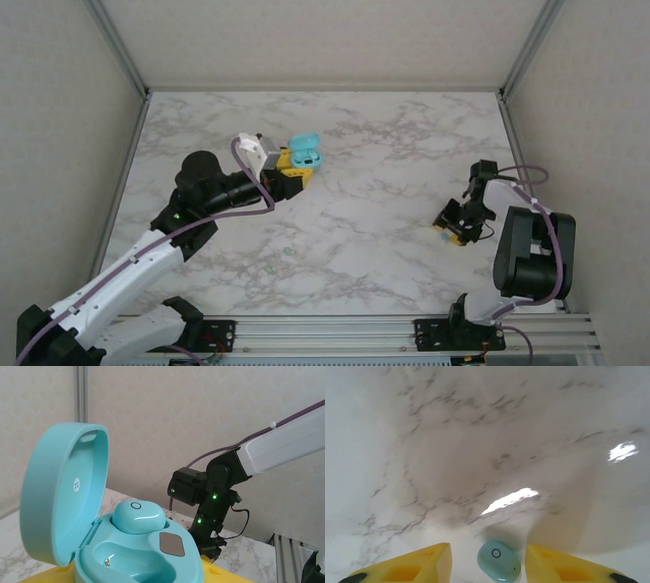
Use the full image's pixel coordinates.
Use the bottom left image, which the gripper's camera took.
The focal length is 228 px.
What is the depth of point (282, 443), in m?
0.333
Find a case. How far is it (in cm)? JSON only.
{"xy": [138, 568], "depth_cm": 7.9}
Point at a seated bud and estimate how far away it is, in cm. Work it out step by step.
Position in the image: (137, 516)
Endpoints: (112, 517), (165, 517)
Size in pixels = 165 - 112 = 53 px
Real size ~ 2.2 cm
Depth = focal length * real size / size in pixels = 228 * 2.2 / 53 = 9.5 cm
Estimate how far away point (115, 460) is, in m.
0.857
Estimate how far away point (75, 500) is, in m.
0.099
